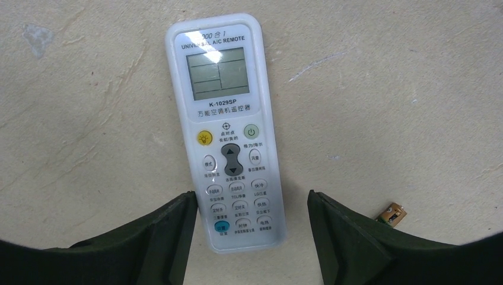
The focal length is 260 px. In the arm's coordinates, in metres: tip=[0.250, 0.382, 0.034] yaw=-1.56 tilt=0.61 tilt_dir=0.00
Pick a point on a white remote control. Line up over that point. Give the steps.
White remote control: pixel (213, 44)
Where the gripper would land: (252, 191)
Error right in the picture ≈ -0.019 m
Error up in the picture ≈ 0.078 m
Picture right, in the arm's axes = (cos(yaw), sin(yaw)) = (cos(-1.56), sin(-1.56)) = (0.011, -1.000)
Picture up, in the arm's axes = (-sin(yaw), cos(yaw)) = (1.000, 0.011)
Move = error right × picture right + error up × picture up = -0.019 × (0.011, -1.000) + 0.078 × (1.000, 0.011) = (0.078, 0.020) m
Goal = tip + move = (0.250, 0.382) + (0.078, 0.020) = (0.328, 0.402) m
Distance to move = √(0.078² + 0.020²) = 0.081 m
Already lined up (within 0.02 m)? 0.081 ≥ 0.02, so no
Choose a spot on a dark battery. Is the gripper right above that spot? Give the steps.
Dark battery: pixel (392, 216)
Where the gripper would land: (252, 191)
Error right in the picture ≈ 0.091 m
Error up in the picture ≈ -0.023 m
Picture right, in the arm's axes = (cos(yaw), sin(yaw)) = (cos(-1.56), sin(-1.56)) = (0.011, -1.000)
Picture up, in the arm's axes = (-sin(yaw), cos(yaw)) = (1.000, 0.011)
Move = error right × picture right + error up × picture up = 0.091 × (0.011, -1.000) + (-0.023) × (1.000, 0.011) = (-0.022, -0.091) m
Goal = tip + move = (0.250, 0.382) + (-0.022, -0.091) = (0.228, 0.291) m
Distance to move = √((-0.022)² + (-0.091)²) = 0.094 m
Lined up (within 0.02 m)? 0.094 ≥ 0.02, so no
